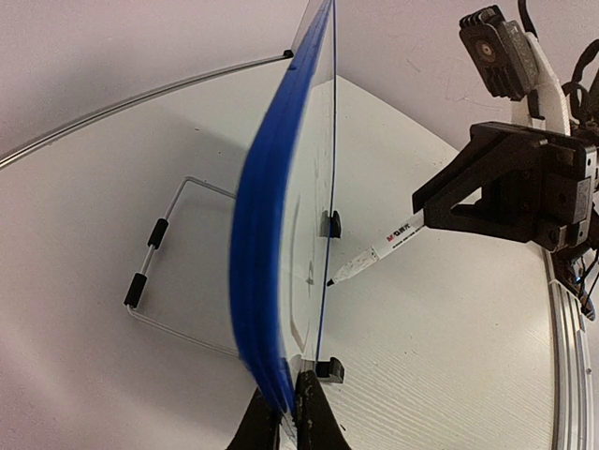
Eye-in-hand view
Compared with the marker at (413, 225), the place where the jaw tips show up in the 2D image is lower.
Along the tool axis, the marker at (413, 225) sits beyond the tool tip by 3.6in.
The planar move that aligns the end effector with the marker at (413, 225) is 2.7in right and 0.4in up.
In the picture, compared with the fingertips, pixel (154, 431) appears lower.
